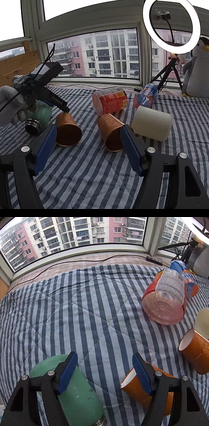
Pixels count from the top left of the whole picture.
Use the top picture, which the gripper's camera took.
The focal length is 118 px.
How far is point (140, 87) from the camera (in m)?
0.576
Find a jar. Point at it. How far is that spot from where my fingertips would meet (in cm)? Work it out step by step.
Where the fingertips would meet: at (88, 127), depth: about 12.9 cm
Jar: at (110, 100), depth: about 34.8 cm
Ahead = object depth - fingertip depth = 34.8 - 12.9 = 21.9 cm
Right of the fingertips: about 6.7 cm
Down from the fingertips: about -2.1 cm
Distance = sqrt(ahead^2 + right^2 + down^2) = sqrt(21.9^2 + 6.7^2 + (-2.1)^2) = 23.0 cm
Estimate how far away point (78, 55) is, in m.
0.727
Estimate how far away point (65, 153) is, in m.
0.263
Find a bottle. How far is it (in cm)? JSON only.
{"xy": [146, 95], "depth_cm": 35.2}
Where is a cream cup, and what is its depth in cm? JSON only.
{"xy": [152, 125], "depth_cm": 23.4}
